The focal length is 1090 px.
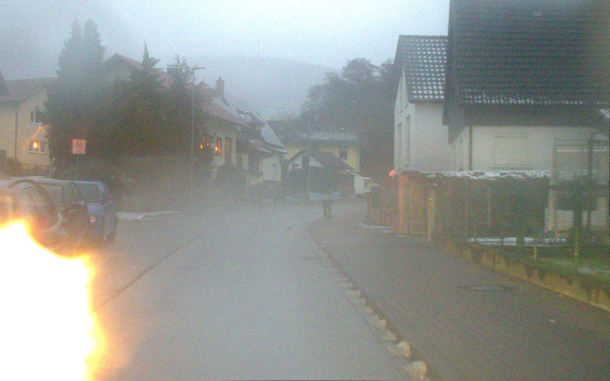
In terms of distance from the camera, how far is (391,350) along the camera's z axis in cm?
942

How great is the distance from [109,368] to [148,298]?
15.9 feet

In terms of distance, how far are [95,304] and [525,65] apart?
28.9 m

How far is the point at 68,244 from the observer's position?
331 inches

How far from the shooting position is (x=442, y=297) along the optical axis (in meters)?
12.7

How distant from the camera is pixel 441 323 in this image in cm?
1037

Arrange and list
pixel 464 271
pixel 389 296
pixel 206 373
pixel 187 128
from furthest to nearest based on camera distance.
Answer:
pixel 187 128, pixel 464 271, pixel 389 296, pixel 206 373

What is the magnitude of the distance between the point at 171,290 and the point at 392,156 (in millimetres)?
63589

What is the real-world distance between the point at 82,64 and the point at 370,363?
49.0 metres

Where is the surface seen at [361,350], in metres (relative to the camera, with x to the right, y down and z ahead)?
(0.51, 1.42, 9.50)

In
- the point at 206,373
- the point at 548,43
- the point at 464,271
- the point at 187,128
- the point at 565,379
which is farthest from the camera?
the point at 187,128

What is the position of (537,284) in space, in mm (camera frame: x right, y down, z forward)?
(3024, 1255, 14047)

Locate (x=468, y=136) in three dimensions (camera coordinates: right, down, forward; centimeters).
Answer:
(628, -189, 4134)

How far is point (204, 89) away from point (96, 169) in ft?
65.0

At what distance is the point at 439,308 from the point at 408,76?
4384 cm

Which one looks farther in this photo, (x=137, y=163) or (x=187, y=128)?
(x=187, y=128)

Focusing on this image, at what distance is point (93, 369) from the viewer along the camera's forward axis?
27.5ft

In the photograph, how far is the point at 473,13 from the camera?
40814 mm

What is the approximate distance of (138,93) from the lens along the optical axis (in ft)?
177

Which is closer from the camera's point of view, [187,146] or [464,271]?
[464,271]

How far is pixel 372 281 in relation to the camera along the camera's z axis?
14898 mm

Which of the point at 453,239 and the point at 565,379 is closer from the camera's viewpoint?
the point at 565,379

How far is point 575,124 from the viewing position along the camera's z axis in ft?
125
